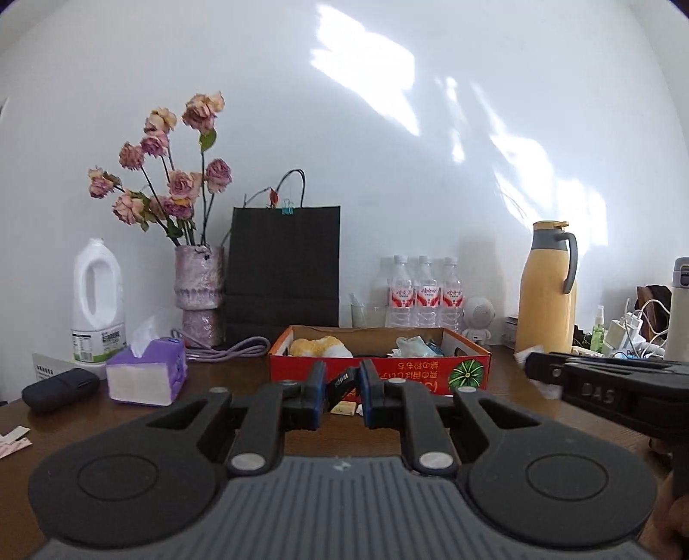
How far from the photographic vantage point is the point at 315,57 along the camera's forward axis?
739mm

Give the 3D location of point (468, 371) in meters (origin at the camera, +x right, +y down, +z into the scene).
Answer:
(0.181, 0.119, 0.432)

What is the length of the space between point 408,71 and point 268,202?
54.6cm

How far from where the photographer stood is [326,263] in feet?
2.191

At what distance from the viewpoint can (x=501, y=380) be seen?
510 millimetres

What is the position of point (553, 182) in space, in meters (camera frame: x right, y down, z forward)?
(0.613, -0.312, 0.761)

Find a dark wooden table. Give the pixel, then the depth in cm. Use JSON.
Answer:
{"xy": [208, 373], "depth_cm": 52.2}

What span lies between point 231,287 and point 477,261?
605 mm

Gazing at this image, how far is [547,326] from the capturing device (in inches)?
22.50

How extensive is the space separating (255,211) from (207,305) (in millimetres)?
236

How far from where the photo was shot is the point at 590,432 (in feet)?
0.944

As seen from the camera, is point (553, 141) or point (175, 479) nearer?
point (175, 479)

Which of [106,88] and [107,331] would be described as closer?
[107,331]

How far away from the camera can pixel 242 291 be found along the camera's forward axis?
677mm

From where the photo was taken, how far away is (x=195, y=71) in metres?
0.739

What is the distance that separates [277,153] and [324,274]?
13.95 inches

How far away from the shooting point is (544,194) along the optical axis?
0.765m

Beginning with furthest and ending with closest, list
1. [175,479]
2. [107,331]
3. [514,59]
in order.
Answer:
[514,59]
[107,331]
[175,479]
